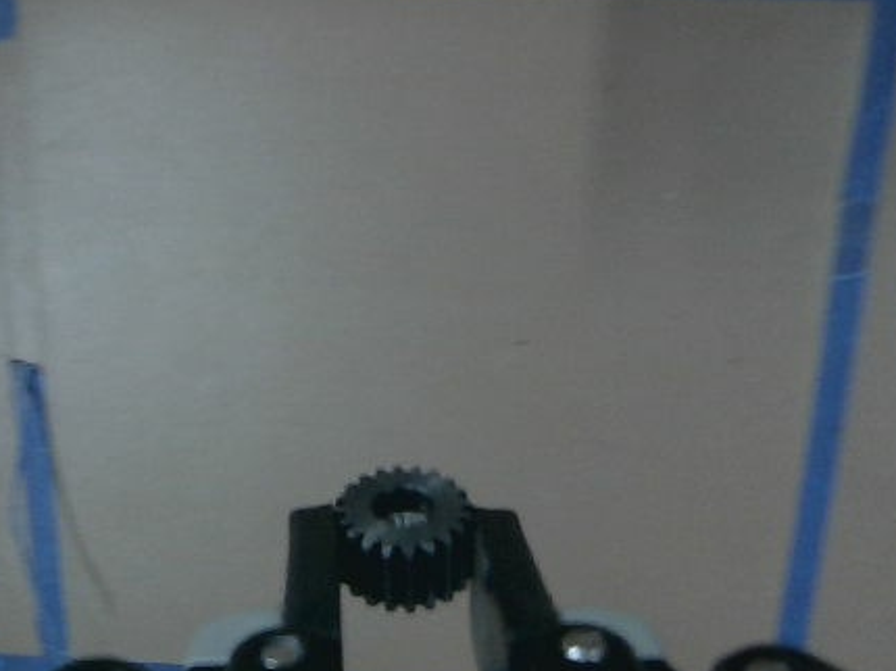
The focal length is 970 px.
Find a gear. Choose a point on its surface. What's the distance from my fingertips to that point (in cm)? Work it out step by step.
Where the fingertips would meet: at (402, 572), depth ≈ 16.0 cm
Gear: at (407, 555), depth ≈ 13.7 cm
Ahead = object depth - fingertip depth = 13.7 - 16.0 = -2.3 cm
Right of the fingertips ≈ -0.1 cm
Down from the fingertips ≈ -1.1 cm
Total distance = √(ahead² + right² + down²) = √((-2.3)² + (-0.1)² + (-1.1)²) = 2.6 cm
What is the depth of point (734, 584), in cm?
31.3
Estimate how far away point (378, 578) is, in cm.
13.6
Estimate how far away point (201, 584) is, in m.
0.326
